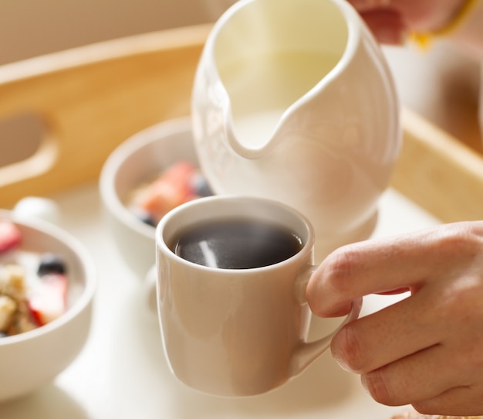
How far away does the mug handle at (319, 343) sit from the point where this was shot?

The camera is 45.9 centimetres from the mug handle at (319, 343).

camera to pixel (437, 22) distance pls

Estimated at 73.0 centimetres.

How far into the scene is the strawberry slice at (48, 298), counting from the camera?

Around 55.1 centimetres.

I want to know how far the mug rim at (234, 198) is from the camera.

Roughly 47.3 centimetres.

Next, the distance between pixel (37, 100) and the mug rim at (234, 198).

~29.2 centimetres

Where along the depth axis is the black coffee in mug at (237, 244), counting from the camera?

Maybe 47.4 centimetres.

